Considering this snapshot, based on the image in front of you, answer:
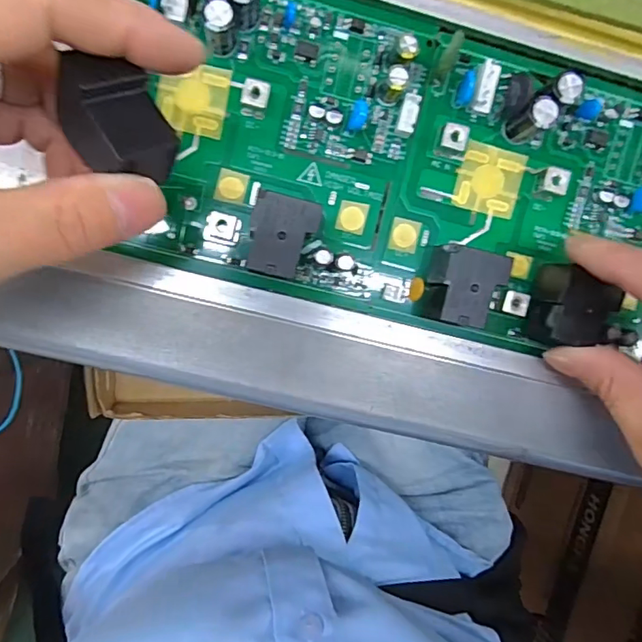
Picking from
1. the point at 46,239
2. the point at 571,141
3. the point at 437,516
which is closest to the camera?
the point at 46,239

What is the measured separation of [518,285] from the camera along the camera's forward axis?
23.5 centimetres

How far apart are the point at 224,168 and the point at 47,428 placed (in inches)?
31.47

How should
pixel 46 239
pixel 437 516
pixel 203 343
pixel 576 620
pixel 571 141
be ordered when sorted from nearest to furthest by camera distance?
1. pixel 46 239
2. pixel 203 343
3. pixel 571 141
4. pixel 437 516
5. pixel 576 620

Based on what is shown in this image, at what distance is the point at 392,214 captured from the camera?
0.736 ft

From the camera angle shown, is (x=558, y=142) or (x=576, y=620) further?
(x=576, y=620)

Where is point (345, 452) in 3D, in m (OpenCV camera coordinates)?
(0.019, 0.106, 0.404)

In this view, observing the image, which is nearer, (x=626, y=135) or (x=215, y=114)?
(x=215, y=114)

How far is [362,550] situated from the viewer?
0.329 meters

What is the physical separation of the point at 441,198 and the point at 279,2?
10.5 centimetres

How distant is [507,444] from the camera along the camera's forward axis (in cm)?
22.9

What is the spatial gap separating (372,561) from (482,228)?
22.7 cm

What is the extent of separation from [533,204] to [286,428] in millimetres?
244

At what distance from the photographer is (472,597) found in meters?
0.393

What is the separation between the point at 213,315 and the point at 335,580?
14.5 centimetres

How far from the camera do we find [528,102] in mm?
208

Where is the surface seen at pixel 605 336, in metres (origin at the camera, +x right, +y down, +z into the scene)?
(0.123, 0.007, 0.229)

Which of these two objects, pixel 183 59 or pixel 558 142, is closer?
pixel 183 59

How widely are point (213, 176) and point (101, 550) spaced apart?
0.294m

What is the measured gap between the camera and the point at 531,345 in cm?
23.1

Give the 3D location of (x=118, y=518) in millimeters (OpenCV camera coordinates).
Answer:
(-149, 145, 356)

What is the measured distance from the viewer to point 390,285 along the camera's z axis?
0.225m

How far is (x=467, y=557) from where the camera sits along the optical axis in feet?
1.252
